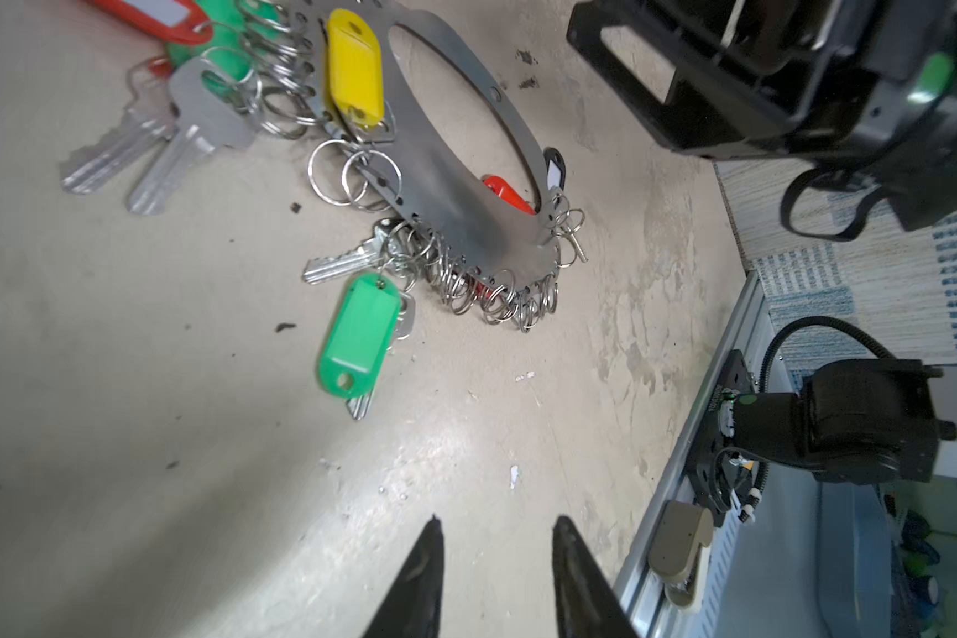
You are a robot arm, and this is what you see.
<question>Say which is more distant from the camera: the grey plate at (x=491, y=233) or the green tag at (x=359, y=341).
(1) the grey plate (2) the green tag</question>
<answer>1</answer>
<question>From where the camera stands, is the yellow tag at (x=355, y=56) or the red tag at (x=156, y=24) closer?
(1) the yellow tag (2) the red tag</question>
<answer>2</answer>
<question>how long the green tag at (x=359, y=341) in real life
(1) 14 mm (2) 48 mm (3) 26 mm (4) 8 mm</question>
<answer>2</answer>
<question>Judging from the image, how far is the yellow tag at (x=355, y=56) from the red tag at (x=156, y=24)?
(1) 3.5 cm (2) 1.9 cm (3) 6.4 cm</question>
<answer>3</answer>
